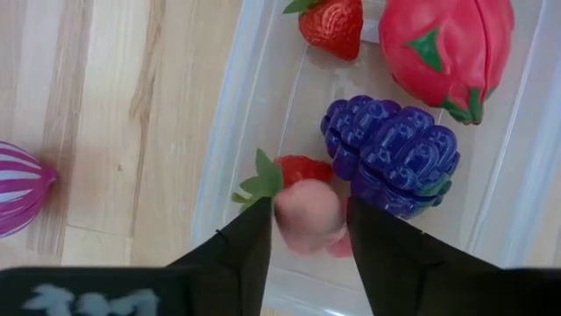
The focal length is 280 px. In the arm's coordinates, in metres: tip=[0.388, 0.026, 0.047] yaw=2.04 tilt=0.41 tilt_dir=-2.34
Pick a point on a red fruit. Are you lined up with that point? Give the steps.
Red fruit: at (302, 168)
Going straight down, the gripper lands at: (308, 207)
Error right in the image ≈ -0.003 m
Error up in the image ≈ 0.015 m
Image right, in the arm's axes = (cos(yaw), sin(yaw)) = (cos(2.04), sin(2.04)) = (-0.452, 0.892)
Image up, in the arm's axes = (-sin(yaw), cos(yaw)) = (-0.892, -0.452)
Move = error right * image right + error up * image up = -0.003 * (-0.452, 0.892) + 0.015 * (-0.892, -0.452) = (-0.012, -0.009) m
New position = tip + move = (0.388, 0.026) + (-0.012, -0.009) = (0.376, 0.017) m
Length of the move = sqrt((-0.012)^2 + (-0.009)^2) = 0.015 m
Lined up (within 0.02 m)? 0.015 < 0.02, so yes
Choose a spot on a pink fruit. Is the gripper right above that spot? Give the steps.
Pink fruit: at (26, 178)
Going straight down, the gripper lands at: (308, 207)
Error right in the image ≈ -0.153 m
Error up in the image ≈ 0.009 m
Image right, in the arm's axes = (cos(yaw), sin(yaw)) = (cos(2.04), sin(2.04)) = (-0.452, 0.892)
Image up, in the arm's axes = (-sin(yaw), cos(yaw)) = (-0.892, -0.452)
Move = error right * image right + error up * image up = -0.153 * (-0.452, 0.892) + 0.009 * (-0.892, -0.452) = (0.061, -0.141) m
New position = tip + move = (0.388, 0.026) + (0.061, -0.141) = (0.449, -0.115) m
Length of the move = sqrt(0.061^2 + (-0.141)^2) = 0.154 m
Lined up (within 0.02 m)? 0.154 >= 0.02, so no
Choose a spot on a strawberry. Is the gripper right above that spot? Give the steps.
Strawberry: at (330, 20)
Going straight down, the gripper lands at: (308, 207)
Error right in the image ≈ 0.010 m
Error up in the image ≈ 0.084 m
Image right, in the arm's axes = (cos(yaw), sin(yaw)) = (cos(2.04), sin(2.04)) = (-0.452, 0.892)
Image up, in the arm's axes = (-sin(yaw), cos(yaw)) = (-0.892, -0.452)
Move = error right * image right + error up * image up = 0.010 * (-0.452, 0.892) + 0.084 * (-0.892, -0.452) = (-0.079, -0.029) m
New position = tip + move = (0.388, 0.026) + (-0.079, -0.029) = (0.309, -0.003) m
Length of the move = sqrt((-0.079)^2 + (-0.029)^2) = 0.084 m
Lined up (within 0.02 m)? 0.084 >= 0.02, so no
